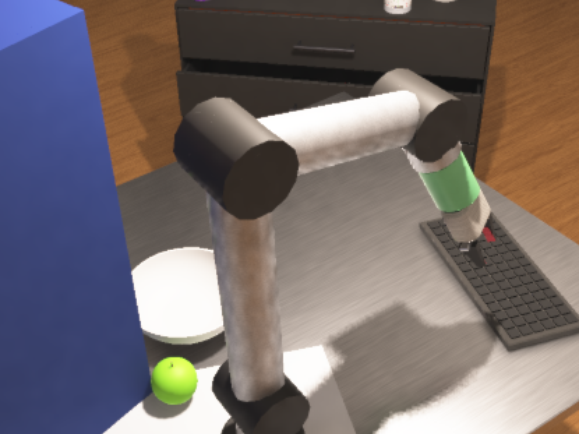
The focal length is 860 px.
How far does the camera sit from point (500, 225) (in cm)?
151.7

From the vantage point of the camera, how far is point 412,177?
1.65m

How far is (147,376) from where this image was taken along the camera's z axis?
1.23 m

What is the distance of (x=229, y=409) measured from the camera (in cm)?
108.5

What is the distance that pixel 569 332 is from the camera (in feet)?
4.39

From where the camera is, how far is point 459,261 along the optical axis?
1.44 metres

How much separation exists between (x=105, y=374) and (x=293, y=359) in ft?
0.98

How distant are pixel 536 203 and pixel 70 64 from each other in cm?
215.6

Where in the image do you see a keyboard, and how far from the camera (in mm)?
(507, 288), 1396 mm

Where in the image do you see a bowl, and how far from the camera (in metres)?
(179, 296), 1.407 metres

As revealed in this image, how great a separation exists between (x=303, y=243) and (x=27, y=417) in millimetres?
607

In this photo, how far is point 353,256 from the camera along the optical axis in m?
1.48

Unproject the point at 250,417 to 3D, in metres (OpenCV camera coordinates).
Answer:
(-0.048, 0.244, 1.051)

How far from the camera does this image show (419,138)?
1.06 meters

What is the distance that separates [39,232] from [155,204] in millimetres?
655

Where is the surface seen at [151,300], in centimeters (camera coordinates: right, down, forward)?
(-22.5, 13.7, 139.0)
